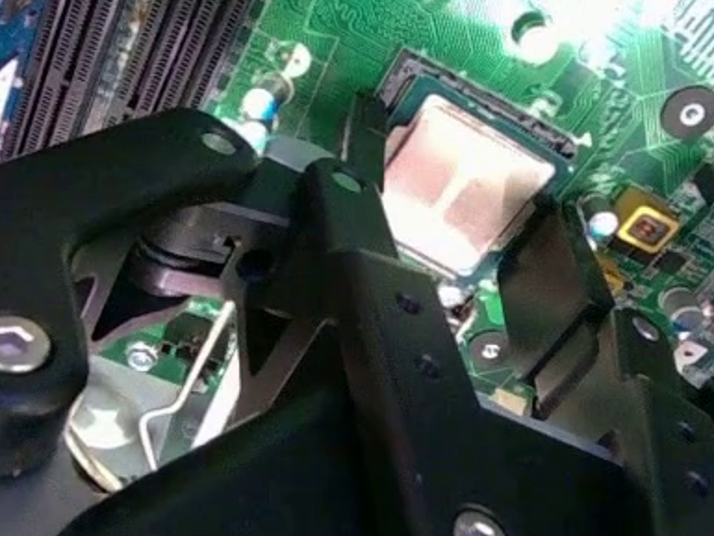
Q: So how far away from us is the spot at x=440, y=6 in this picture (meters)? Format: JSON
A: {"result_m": 0.14}
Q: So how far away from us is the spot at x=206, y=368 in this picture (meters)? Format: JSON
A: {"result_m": 0.18}
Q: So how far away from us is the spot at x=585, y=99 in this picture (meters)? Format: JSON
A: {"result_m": 0.15}
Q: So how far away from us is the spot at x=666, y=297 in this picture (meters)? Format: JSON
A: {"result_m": 0.17}
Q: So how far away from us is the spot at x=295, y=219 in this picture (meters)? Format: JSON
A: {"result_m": 0.11}
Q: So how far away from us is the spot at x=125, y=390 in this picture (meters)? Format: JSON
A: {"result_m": 0.21}
